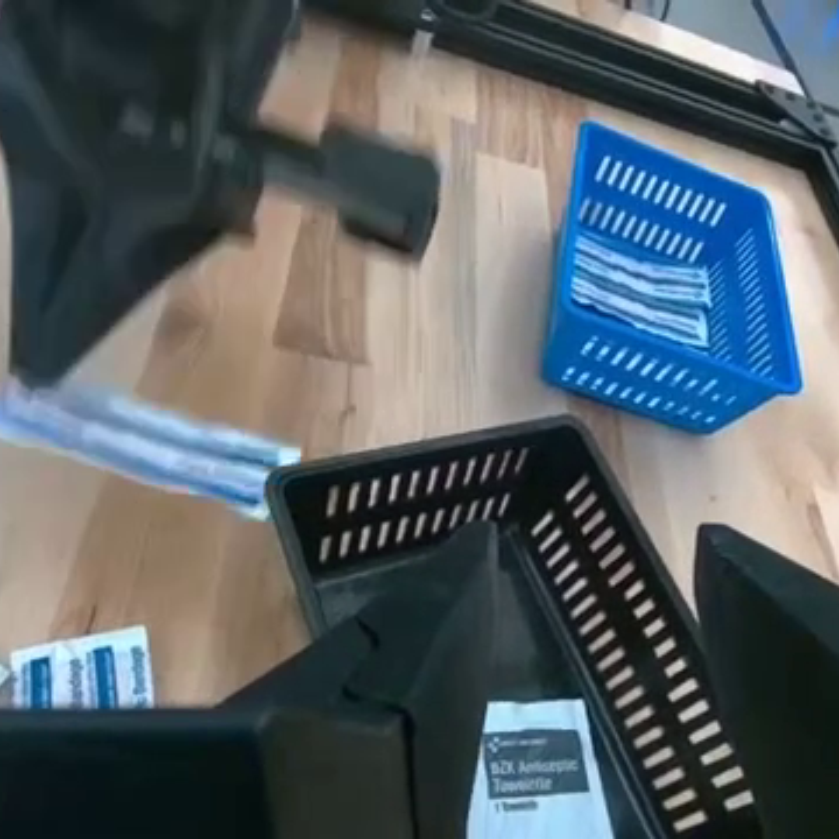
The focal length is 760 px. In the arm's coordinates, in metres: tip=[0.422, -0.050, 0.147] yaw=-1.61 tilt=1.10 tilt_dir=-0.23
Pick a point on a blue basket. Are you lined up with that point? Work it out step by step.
Blue basket: at (670, 278)
Spot straight below the gripper: (370, 811)
Error right in the image ≈ 0.128 m
Error up in the image ≈ 0.279 m
Image right, in the arm's axes = (cos(yaw), sin(yaw)) = (cos(-1.61), sin(-1.61)) = (-0.039, -0.999)
Image up, in the arm's axes = (-sin(yaw), cos(yaw)) = (0.999, -0.039)
Move = error right * image right + error up * image up = 0.128 * (-0.039, -0.999) + 0.279 * (0.999, -0.039) = (0.274, -0.139) m
Target = tip + move = (0.422, -0.050) + (0.274, -0.139) = (0.696, -0.189) m
Distance to move = sqrt(0.274^2 + (-0.139)^2) = 0.307 m
Lined up (within 0.02 m)? 0.307 >= 0.02, so no
